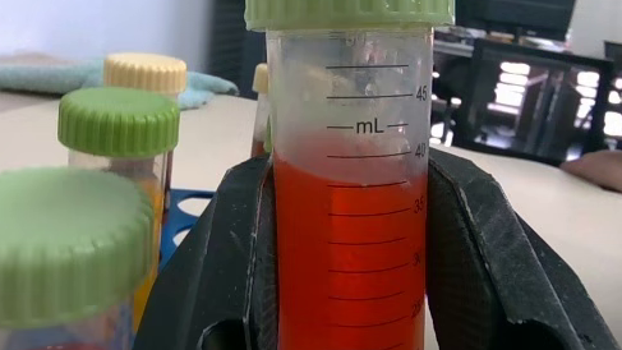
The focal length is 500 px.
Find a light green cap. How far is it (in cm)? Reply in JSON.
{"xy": [111, 121], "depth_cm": 14.5}
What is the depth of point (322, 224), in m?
0.080
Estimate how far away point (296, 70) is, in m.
0.078
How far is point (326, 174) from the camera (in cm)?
7.8
